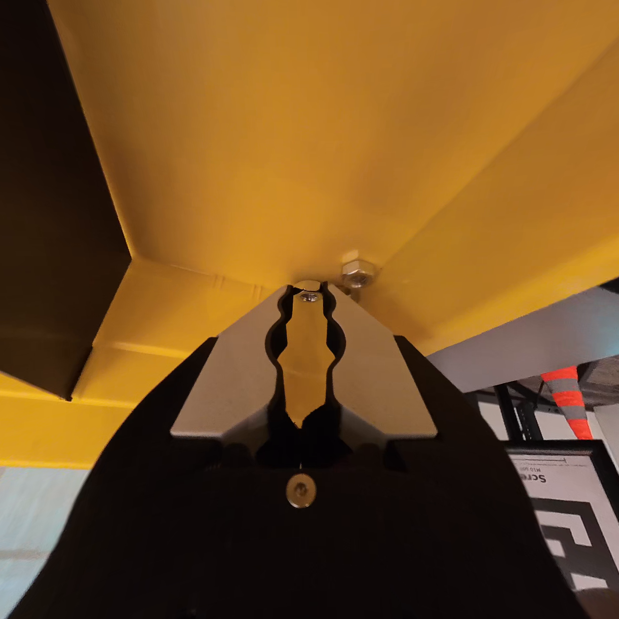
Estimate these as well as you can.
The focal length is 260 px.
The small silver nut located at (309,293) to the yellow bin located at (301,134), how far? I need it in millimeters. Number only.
79
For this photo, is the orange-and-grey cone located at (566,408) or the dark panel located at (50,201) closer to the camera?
dark panel
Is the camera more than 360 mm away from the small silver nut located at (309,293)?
No.
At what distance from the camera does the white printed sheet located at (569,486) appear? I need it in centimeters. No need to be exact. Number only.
44
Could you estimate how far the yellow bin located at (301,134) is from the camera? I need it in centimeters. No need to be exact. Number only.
8
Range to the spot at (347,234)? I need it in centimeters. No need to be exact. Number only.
12
